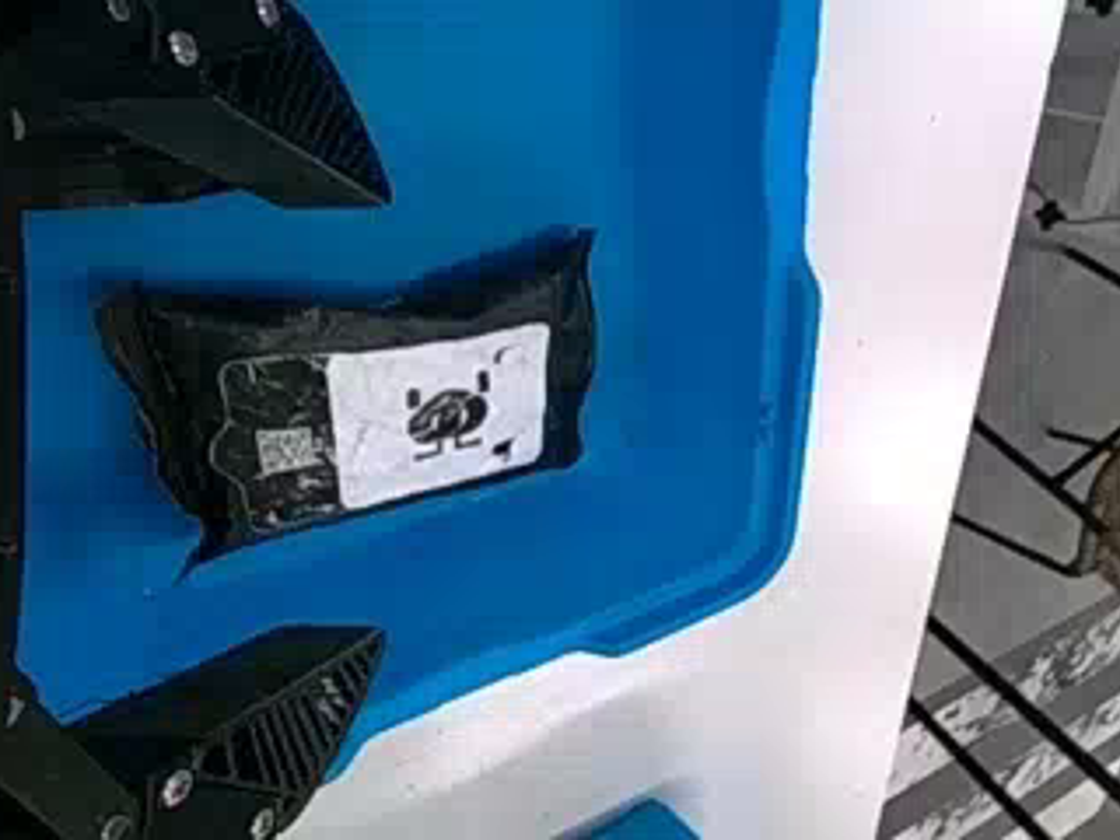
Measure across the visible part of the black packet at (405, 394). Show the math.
Actual size ≈ 12.9 cm
Opposite edges: (144, 429), (588, 370)
Size in the image = sqrt((588 - 144)^2 + (429 - 370)^2) = 448 px
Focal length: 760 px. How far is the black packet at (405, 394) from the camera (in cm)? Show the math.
Distance = focal length * actual size / size in the image = 760 * 12.9 / 448 = 21.9 cm
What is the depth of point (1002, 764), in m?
3.115
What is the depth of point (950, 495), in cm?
46.1
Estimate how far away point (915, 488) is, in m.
0.439
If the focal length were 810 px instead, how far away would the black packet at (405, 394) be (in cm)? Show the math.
Distance = focal length * actual size / size in the image = 810 * 12.9 / 448 = 23.3 cm
